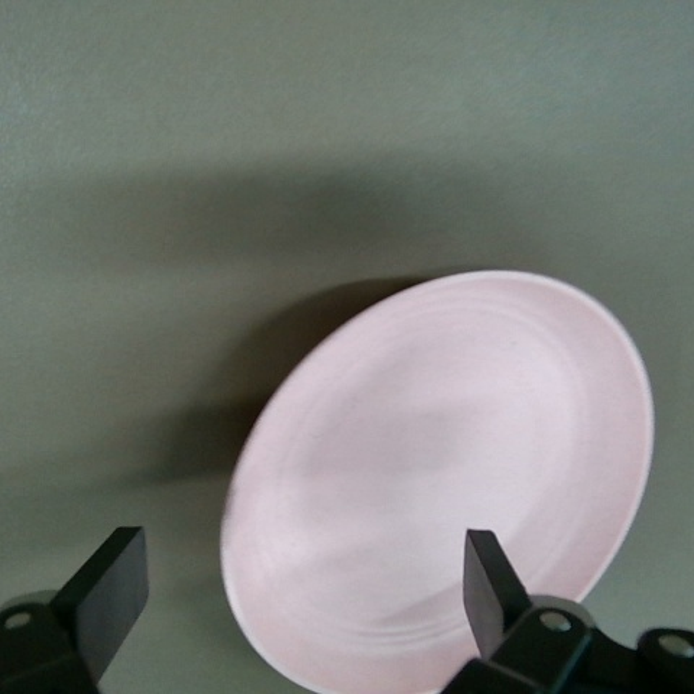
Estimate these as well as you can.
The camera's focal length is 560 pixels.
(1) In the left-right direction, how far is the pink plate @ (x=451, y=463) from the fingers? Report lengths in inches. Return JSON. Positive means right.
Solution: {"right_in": 2.4}
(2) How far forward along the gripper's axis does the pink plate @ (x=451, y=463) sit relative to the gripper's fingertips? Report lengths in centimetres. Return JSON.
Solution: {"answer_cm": 8.7}
